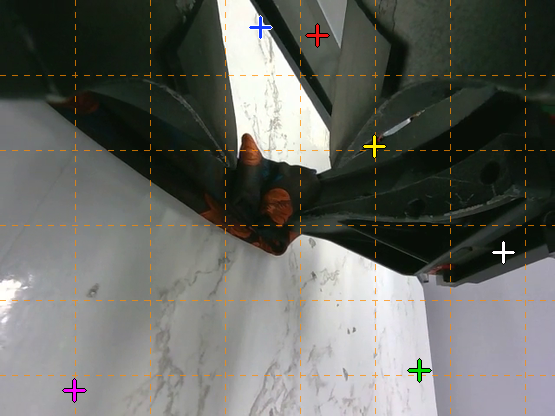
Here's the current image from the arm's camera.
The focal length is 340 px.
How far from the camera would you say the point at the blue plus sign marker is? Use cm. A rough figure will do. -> ~26 centimeters.
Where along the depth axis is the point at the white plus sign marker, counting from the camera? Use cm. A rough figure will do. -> ~14 centimeters.
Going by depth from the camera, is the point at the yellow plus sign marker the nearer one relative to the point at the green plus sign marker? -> Yes.
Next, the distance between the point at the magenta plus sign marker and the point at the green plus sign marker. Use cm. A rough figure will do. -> ~47 centimeters.
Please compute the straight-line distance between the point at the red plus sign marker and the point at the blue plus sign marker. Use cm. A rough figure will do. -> ~13 centimeters.
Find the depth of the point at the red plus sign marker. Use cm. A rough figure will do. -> ~37 centimeters.
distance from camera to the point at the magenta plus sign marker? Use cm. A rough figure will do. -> ~10 centimeters.
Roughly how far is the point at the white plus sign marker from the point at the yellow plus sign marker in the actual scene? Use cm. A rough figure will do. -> ~7 centimeters.
